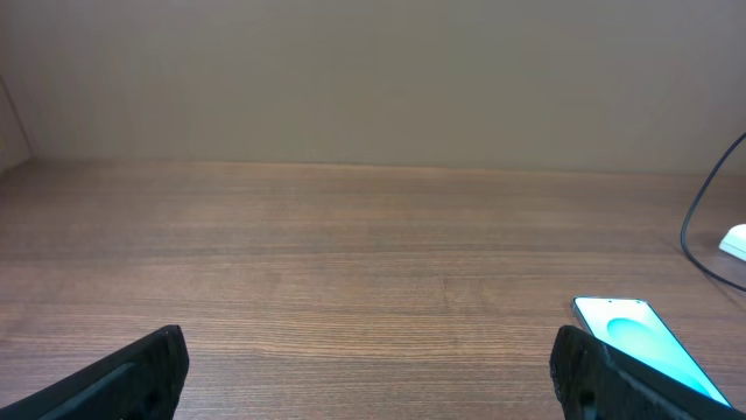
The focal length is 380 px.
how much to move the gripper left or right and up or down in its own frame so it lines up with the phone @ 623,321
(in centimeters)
Right: 22.0 centimetres, then down: 16.1 centimetres
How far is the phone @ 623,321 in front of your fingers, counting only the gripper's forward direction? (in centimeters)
18.4 centimetres
